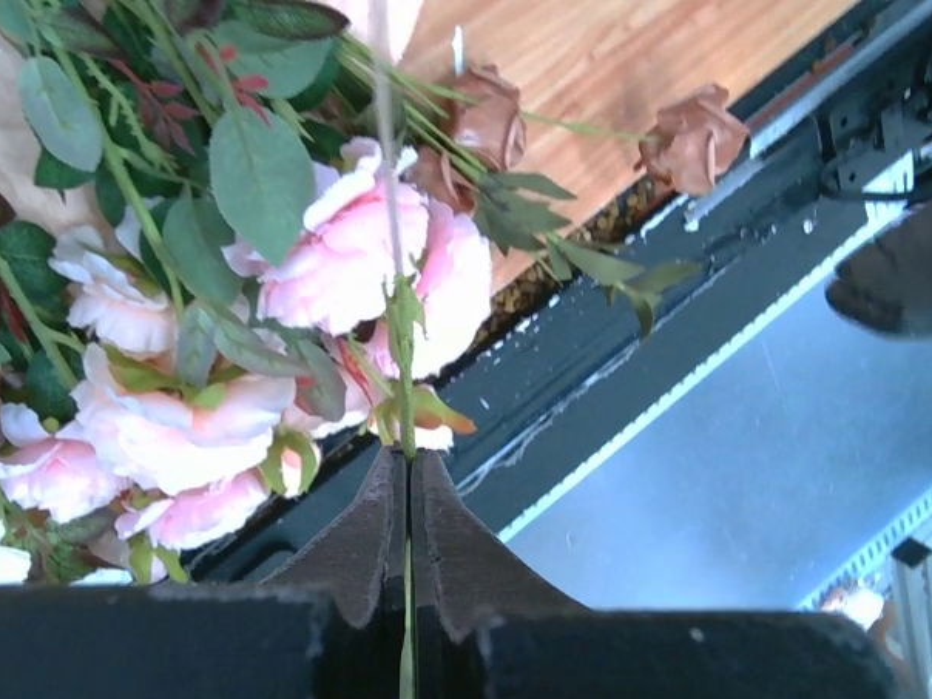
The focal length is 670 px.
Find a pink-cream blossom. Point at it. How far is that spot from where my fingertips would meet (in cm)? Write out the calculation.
Where the fingertips would meet: pixel (410, 455), depth: about 14.9 cm
Pink-cream blossom: pixel (170, 443), depth: about 22.2 cm
Forward = object depth - fingertip depth = 22.2 - 14.9 = 7.3 cm
Right of the fingertips: about -8.1 cm
Down from the fingertips: about 0.5 cm
Straight-line distance = sqrt(forward^2 + right^2 + down^2) = sqrt(7.3^2 + (-8.1)^2 + 0.5^2) = 10.9 cm
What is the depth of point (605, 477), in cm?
45.8
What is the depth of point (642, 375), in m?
0.433
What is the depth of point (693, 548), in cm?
53.0
